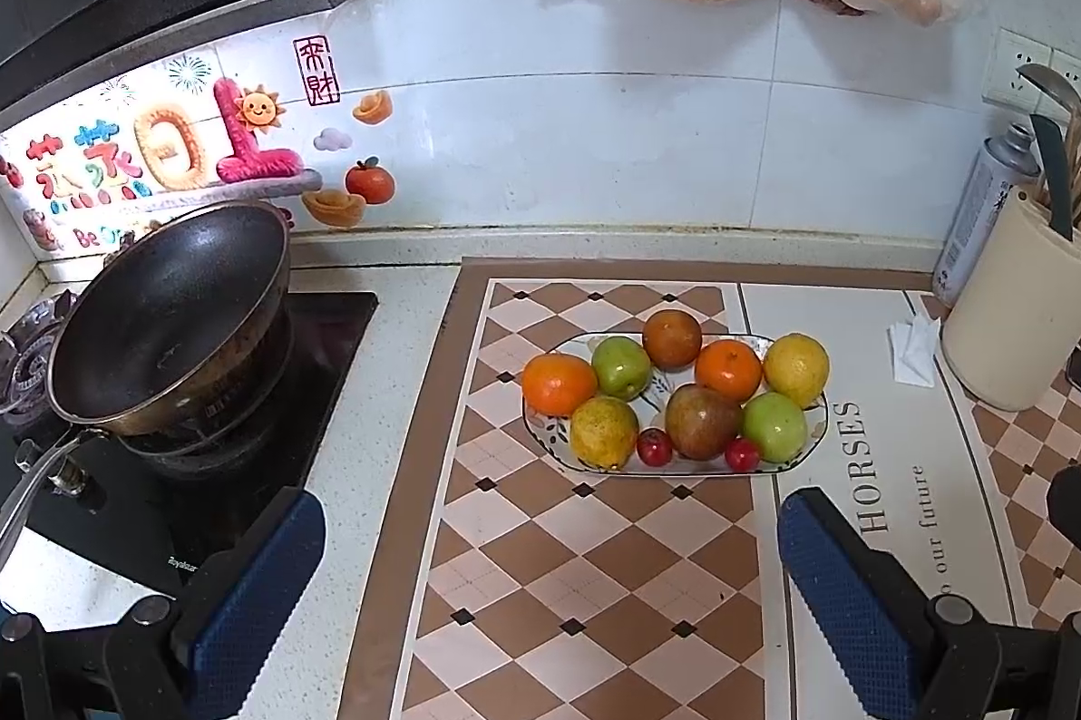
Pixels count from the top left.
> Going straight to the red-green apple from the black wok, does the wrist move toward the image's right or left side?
right
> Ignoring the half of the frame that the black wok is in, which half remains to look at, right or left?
right
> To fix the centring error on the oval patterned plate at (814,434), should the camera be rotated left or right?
right
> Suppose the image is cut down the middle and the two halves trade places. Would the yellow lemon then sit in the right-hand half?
no
